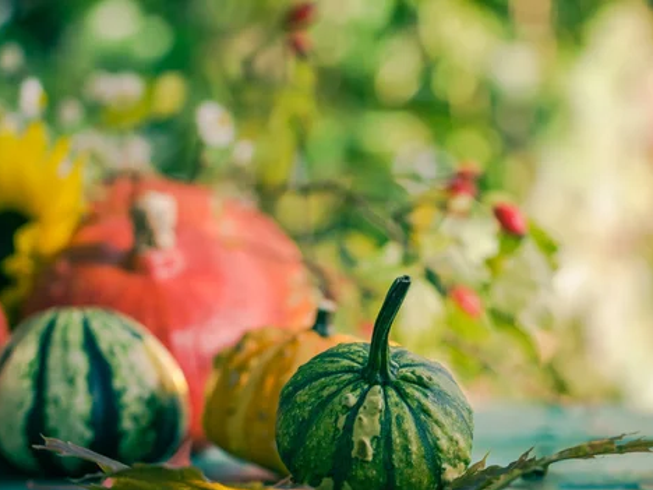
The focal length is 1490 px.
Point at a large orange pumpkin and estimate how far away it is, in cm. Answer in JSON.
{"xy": [166, 281], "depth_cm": 83.1}
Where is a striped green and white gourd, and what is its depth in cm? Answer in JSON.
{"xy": [374, 422], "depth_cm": 59.5}
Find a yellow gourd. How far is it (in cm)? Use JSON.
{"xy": [260, 387], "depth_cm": 70.8}
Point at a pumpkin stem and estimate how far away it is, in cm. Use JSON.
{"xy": [383, 332], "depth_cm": 60.4}
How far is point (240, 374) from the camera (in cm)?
72.4
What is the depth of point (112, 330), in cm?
72.1
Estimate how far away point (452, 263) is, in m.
0.835
